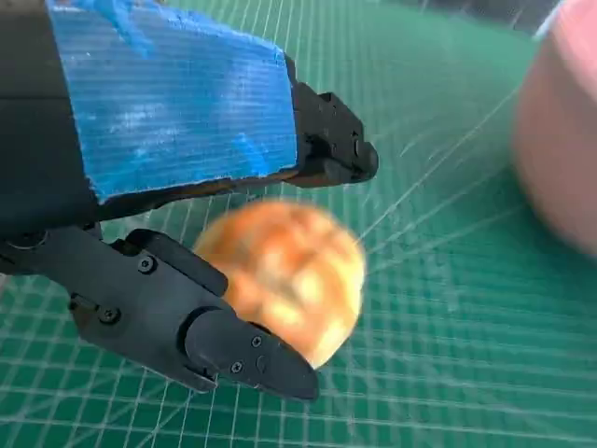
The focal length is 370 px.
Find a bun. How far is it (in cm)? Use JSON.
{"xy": [288, 274], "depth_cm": 12.5}
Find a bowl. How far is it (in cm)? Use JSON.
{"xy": [564, 121], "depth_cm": 17.5}
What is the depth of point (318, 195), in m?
0.21
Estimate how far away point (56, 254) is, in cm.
6.7
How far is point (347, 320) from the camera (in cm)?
13.1
